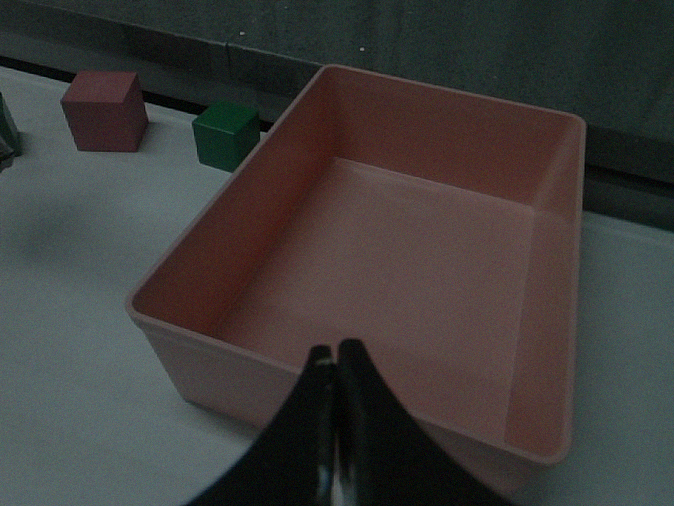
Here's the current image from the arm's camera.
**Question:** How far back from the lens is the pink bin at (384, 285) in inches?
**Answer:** 17.1 inches

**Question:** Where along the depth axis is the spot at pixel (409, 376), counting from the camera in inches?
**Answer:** 14.8 inches

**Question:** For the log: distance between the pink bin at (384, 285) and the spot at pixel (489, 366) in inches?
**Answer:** 4.1 inches

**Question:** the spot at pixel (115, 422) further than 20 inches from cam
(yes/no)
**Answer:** no

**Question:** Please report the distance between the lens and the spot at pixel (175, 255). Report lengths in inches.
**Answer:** 12.5 inches

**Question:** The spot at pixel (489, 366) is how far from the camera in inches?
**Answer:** 15.2 inches

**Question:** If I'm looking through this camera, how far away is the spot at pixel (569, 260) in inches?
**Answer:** 13.3 inches

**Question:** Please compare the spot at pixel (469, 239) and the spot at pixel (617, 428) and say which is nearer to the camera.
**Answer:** the spot at pixel (617, 428)

